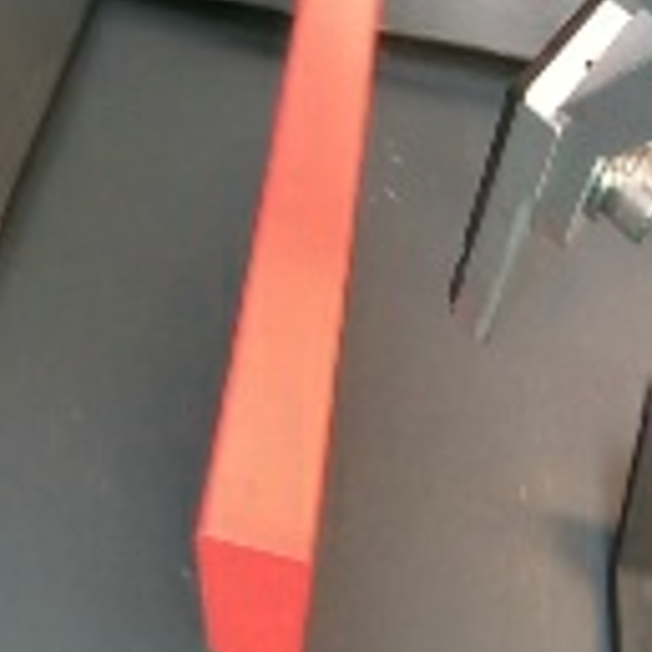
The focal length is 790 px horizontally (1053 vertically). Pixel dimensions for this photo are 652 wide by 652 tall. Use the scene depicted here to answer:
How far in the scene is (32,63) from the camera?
0.281 metres

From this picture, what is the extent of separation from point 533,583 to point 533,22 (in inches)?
6.38

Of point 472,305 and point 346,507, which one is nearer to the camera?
point 472,305

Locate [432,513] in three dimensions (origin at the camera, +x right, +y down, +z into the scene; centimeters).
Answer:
(3.1, 4.1, 24.1)

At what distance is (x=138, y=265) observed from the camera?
26.8 centimetres

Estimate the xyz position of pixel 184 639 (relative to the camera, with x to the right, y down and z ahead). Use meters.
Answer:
(-0.039, 0.064, 0.219)

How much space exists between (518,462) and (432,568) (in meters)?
0.039

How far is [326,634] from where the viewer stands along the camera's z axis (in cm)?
22.3

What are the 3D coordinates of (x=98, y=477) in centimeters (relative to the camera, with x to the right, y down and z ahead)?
(-6.8, 3.4, 23.5)

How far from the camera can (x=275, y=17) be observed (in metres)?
0.318

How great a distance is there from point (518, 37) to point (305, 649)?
192mm

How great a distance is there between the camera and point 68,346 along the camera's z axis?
252 mm

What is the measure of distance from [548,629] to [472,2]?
0.176 metres

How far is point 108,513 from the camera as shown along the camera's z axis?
0.231 meters

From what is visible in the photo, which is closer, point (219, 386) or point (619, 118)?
point (619, 118)

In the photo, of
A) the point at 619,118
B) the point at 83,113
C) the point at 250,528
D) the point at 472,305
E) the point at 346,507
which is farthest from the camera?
the point at 83,113

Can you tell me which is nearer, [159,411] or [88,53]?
[159,411]

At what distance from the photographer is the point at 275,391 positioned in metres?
0.180

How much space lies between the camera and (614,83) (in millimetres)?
103

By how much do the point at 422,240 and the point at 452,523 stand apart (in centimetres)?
7.9

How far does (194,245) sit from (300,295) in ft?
0.304

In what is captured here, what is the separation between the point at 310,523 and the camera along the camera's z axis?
169 mm

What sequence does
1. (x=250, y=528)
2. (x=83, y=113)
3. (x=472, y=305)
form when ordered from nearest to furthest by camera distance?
(x=472, y=305) → (x=250, y=528) → (x=83, y=113)
